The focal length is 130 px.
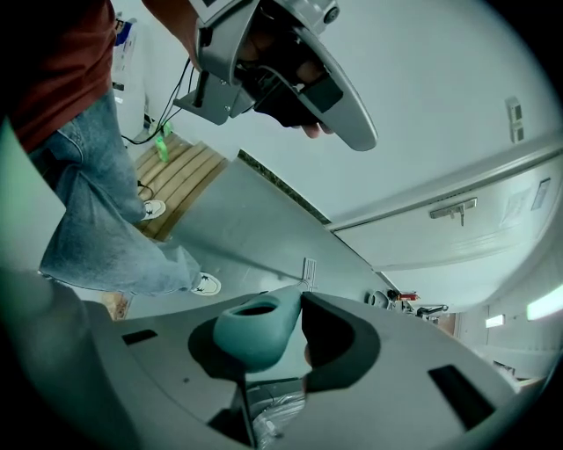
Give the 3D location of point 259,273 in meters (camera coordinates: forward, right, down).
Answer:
(0.819, -0.148, 0.310)

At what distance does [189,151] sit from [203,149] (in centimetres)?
11.6

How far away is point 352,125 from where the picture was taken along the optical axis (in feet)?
0.24

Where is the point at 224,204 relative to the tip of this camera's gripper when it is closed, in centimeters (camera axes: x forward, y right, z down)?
(74.2, -37.9, -19.6)

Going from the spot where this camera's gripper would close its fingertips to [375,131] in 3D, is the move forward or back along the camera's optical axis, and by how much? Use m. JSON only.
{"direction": "back", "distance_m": 0.029}

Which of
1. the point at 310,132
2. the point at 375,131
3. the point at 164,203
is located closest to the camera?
the point at 375,131

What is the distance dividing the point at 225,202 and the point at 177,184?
14.82 inches

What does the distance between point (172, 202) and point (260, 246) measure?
65.3cm

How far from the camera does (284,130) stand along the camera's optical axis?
70.6 cm

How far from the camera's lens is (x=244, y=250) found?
0.82 metres

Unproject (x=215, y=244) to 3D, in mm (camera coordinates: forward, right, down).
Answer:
(753, -400, 116)

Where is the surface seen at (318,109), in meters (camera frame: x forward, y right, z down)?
(0.067, 0.023, -0.074)

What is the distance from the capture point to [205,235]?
73.7 centimetres

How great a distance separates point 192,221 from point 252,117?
2.434 ft

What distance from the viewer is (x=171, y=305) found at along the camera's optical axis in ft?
1.72

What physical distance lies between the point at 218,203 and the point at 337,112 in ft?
2.93

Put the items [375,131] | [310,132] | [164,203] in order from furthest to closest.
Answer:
1. [164,203]
2. [310,132]
3. [375,131]

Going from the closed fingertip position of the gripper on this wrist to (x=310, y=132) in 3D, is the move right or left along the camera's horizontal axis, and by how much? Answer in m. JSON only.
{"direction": "right", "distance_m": 0.035}

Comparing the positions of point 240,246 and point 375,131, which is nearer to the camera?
point 375,131

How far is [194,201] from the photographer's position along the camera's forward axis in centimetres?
76.7

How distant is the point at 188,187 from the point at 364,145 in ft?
3.33

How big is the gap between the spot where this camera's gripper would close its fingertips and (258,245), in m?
0.78

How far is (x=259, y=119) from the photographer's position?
0.69 metres

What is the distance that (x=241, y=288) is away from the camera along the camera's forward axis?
743 millimetres

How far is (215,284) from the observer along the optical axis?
676 millimetres

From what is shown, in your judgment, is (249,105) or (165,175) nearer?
(249,105)

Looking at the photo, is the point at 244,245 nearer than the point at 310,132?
No
